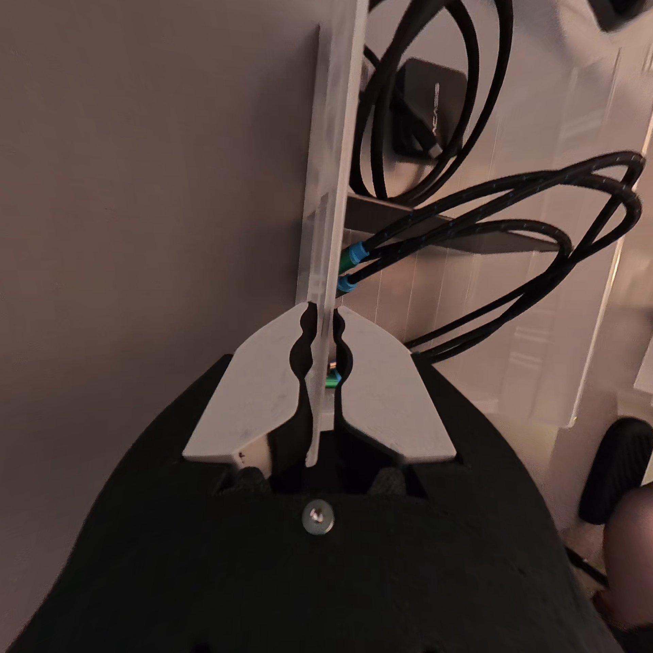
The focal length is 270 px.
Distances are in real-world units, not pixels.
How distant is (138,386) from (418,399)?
19.5 cm

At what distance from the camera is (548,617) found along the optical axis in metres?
0.039

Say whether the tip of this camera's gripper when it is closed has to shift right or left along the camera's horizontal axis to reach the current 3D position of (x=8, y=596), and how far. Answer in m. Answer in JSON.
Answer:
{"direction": "left", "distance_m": 0.218}

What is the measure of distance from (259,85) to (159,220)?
11.3cm

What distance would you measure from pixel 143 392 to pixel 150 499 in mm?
166

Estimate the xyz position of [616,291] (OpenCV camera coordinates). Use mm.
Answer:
(395, -47, 373)

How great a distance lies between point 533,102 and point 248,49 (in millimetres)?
244

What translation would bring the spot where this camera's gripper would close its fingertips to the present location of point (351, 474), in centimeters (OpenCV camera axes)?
(2.3, 14.2, 10.2)

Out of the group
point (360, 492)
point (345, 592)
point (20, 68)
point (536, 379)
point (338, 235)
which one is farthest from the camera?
point (360, 492)

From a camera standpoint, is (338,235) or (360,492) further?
(360,492)

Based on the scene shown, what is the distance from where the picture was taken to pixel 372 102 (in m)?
0.146

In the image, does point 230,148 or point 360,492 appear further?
point 360,492

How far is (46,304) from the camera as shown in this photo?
166 millimetres

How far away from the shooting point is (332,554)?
0.149 ft

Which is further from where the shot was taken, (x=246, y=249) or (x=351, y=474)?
(x=351, y=474)

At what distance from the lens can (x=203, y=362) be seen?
20.4 cm

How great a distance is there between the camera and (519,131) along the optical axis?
249mm

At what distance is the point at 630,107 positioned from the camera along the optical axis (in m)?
0.188

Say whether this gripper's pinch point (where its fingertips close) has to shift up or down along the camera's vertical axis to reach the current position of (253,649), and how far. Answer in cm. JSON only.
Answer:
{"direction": "down", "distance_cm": 5.3}

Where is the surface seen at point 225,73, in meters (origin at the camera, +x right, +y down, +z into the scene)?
(-0.065, -0.162, 0.176)

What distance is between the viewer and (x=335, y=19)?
133 mm

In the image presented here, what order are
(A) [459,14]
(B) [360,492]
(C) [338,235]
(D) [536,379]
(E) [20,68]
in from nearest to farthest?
(C) [338,235] → (E) [20,68] → (A) [459,14] → (D) [536,379] → (B) [360,492]

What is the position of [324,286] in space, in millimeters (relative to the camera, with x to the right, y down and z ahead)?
(-1, -19, 132)

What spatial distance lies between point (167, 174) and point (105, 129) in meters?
0.036

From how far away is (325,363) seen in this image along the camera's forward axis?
140mm

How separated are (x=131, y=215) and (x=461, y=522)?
8.61 inches

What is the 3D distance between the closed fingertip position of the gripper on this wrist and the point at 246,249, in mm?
93
